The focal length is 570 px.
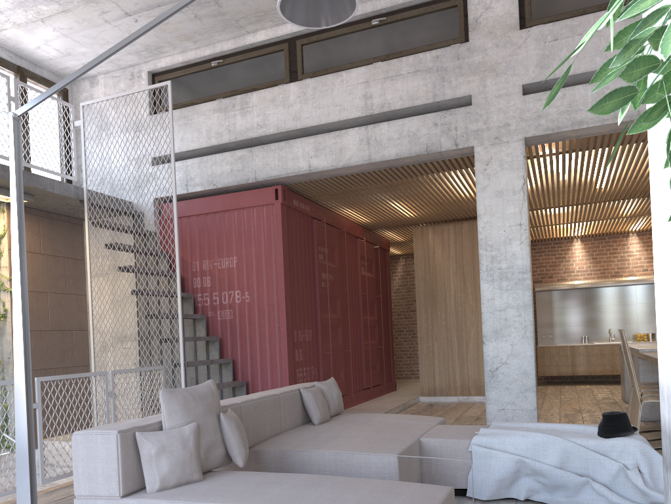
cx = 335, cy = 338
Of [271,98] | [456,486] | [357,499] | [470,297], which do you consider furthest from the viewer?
[470,297]

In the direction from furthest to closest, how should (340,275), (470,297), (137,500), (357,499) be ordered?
(470,297) → (340,275) → (137,500) → (357,499)

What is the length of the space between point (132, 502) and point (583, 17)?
20.2 ft

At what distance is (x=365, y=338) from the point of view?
10174mm

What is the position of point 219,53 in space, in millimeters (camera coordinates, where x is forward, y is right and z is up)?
(7480, -1514, 3707)

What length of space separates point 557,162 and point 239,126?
3997mm

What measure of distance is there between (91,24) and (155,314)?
3.58 meters

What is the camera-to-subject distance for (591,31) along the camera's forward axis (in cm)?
92

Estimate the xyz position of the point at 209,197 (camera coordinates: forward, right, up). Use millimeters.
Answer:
(7650, -1679, 1881)

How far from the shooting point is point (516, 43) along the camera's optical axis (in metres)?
6.09

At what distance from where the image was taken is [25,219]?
733cm

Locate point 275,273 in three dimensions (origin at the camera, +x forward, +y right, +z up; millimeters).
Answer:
(7335, -765, 833)

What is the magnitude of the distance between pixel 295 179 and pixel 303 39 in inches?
66.2

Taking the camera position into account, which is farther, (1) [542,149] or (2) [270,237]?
(2) [270,237]

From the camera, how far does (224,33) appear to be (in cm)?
723

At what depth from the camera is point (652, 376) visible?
23.7 feet

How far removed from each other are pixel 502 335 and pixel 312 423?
2.39m

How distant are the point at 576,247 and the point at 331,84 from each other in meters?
8.45

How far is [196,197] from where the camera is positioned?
7934 millimetres

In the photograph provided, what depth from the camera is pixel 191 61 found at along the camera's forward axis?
7.65 meters

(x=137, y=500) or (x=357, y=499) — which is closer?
(x=357, y=499)

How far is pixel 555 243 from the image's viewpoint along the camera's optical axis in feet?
43.7
